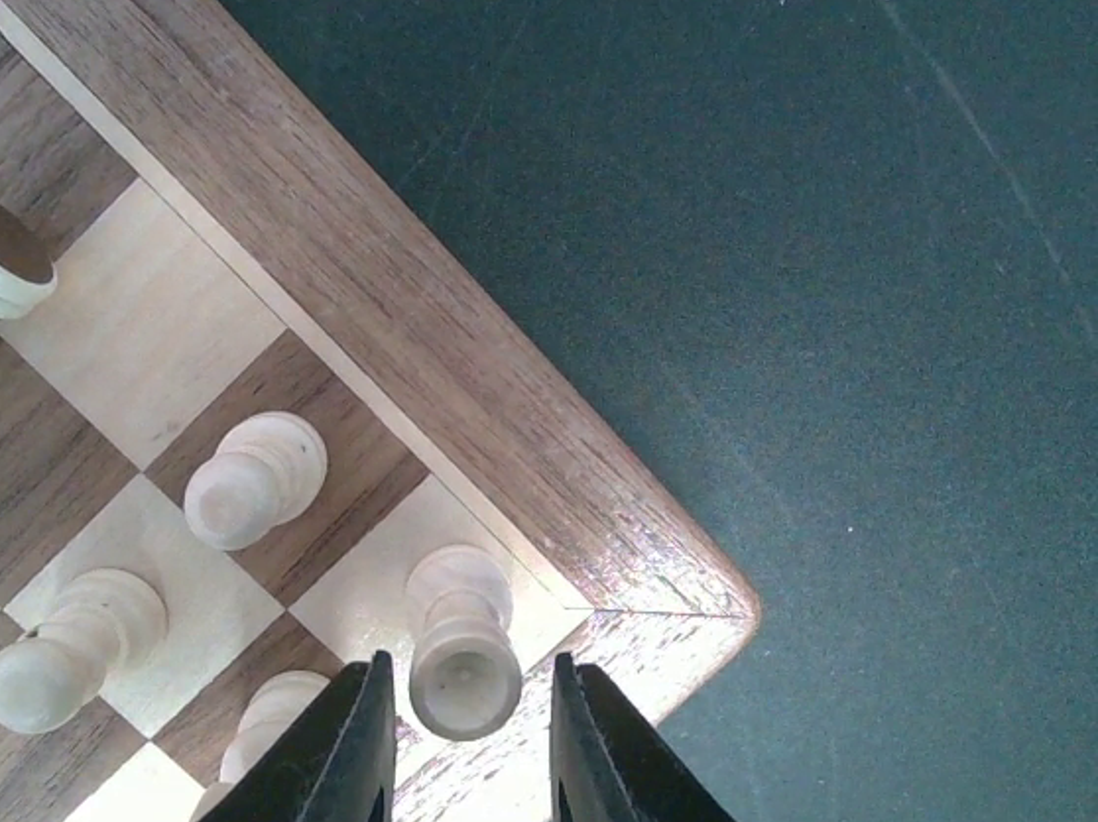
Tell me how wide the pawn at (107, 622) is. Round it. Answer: approximately 1 centimeter
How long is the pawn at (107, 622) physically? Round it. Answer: approximately 3 centimeters
